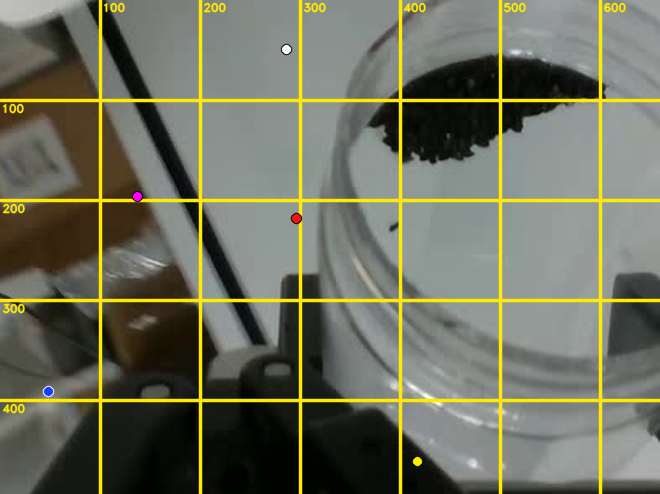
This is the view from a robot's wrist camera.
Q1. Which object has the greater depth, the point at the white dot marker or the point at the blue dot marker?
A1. The point at the blue dot marker

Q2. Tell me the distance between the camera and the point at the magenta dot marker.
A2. About 1334mm

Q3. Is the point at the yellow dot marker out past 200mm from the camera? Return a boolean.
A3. False

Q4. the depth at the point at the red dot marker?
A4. About 1146mm

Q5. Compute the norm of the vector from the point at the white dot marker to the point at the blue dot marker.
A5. About 1997mm

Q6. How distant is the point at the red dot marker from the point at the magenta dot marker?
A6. About 288mm

